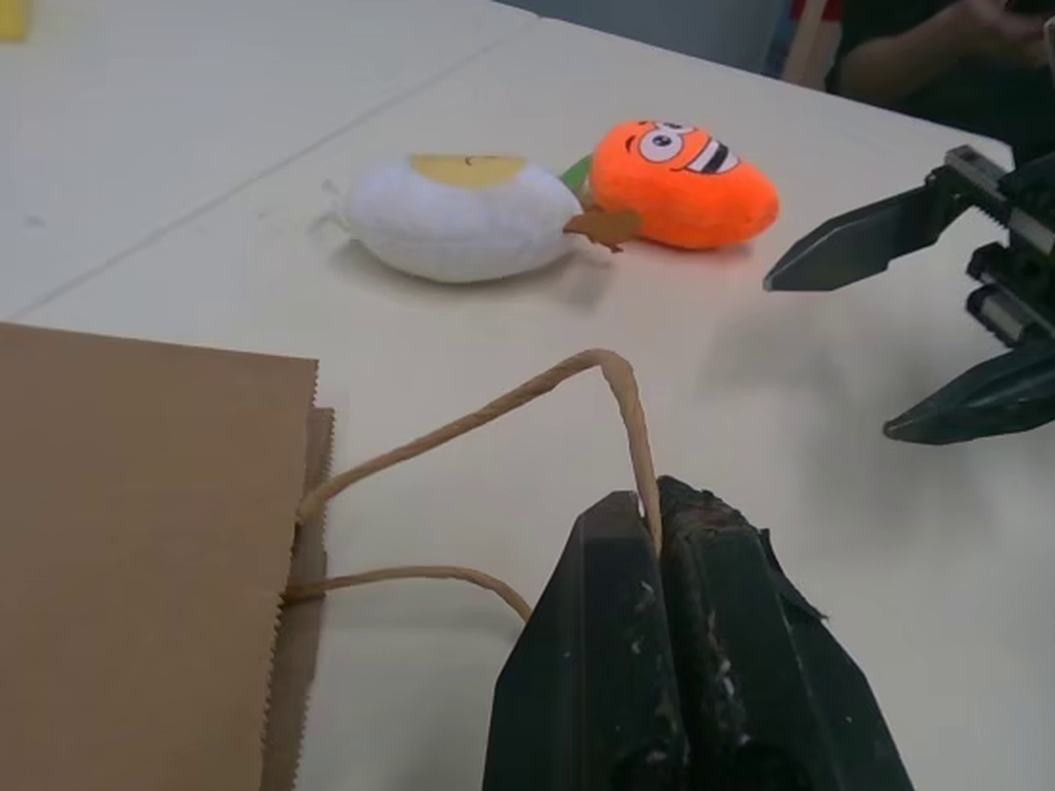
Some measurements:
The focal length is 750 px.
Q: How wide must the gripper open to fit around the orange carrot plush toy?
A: 5.6 cm
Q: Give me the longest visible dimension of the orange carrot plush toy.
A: 8.7 cm
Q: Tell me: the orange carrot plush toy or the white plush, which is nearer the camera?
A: The white plush
